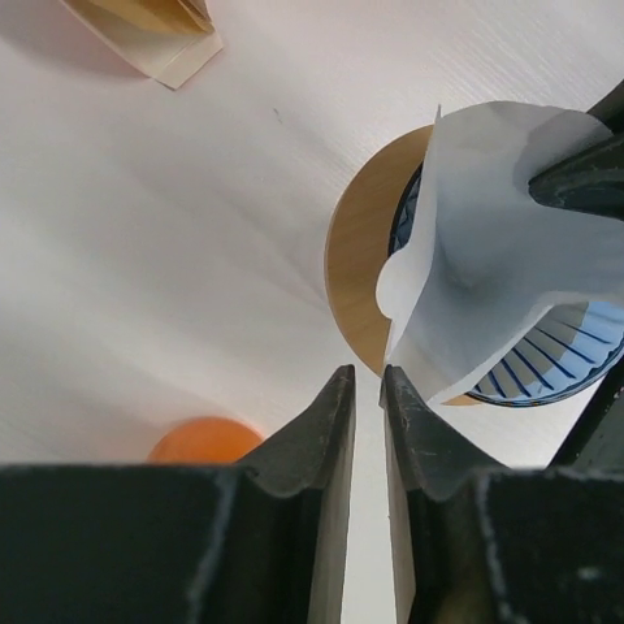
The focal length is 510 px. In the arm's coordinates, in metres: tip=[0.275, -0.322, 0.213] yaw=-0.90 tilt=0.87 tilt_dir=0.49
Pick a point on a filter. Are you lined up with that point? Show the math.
Filter: pixel (573, 345)
Where the gripper would land if lowered vertically: (309, 334)
Gap right in the image ≈ 0.080 m
Gap up in the image ≈ 0.006 m, after correcting for the viewing angle (in raw pixels, the point is below the landing spot)
Image right, in the arm's axes = (cos(yaw), sin(yaw)) = (cos(-0.90), sin(-0.90)) = (0.622, -0.783)
Image up, in the arm's axes = (-sin(yaw), cos(yaw)) = (0.783, 0.622)
Move = gap right × image right + gap up × image up = 0.080 × (0.622, -0.783) + 0.006 × (0.783, 0.622) = (0.054, -0.059) m
Goal = tip + move = (0.275, -0.322) + (0.054, -0.059) = (0.329, -0.381) m
Length of the move = √(0.054² + (-0.059)²) = 0.080 m
Lined up (within 0.02 m)? 0.080 ≥ 0.02, so no
